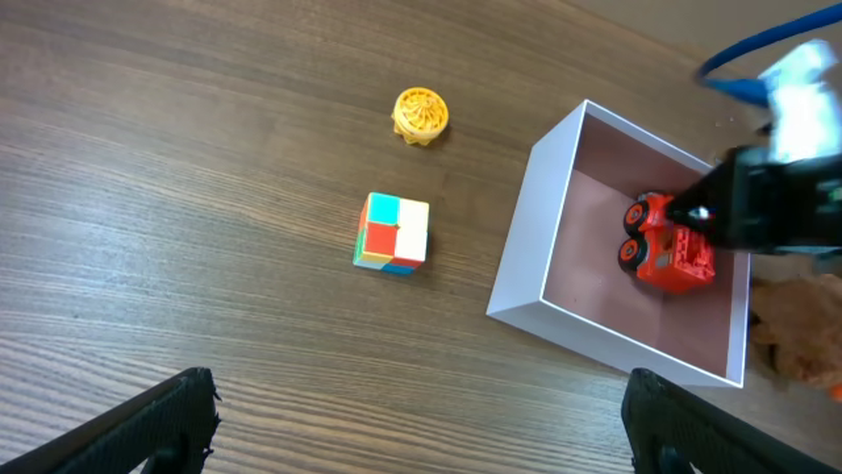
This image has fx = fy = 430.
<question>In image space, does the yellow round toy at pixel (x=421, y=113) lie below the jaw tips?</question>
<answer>no</answer>
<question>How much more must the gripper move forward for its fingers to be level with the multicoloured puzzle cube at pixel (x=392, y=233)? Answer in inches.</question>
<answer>9.0 in</answer>
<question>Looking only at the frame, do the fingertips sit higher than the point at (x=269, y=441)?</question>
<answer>yes</answer>
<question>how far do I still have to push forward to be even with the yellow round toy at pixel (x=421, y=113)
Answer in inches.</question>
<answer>13.4 in</answer>
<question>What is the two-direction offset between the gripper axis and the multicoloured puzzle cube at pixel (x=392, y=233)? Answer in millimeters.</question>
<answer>22 mm left and 70 mm down</answer>
